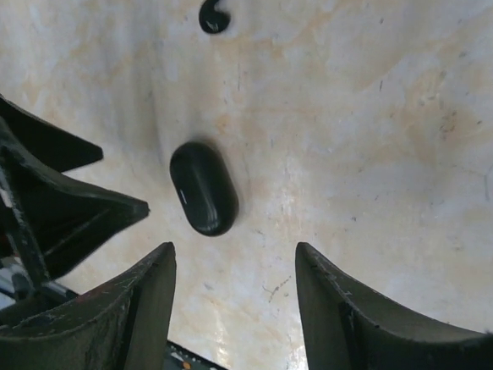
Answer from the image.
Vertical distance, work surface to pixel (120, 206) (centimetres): 5.9
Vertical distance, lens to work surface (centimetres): 19.0
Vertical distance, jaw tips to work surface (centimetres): 8.4
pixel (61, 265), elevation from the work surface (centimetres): 10.0
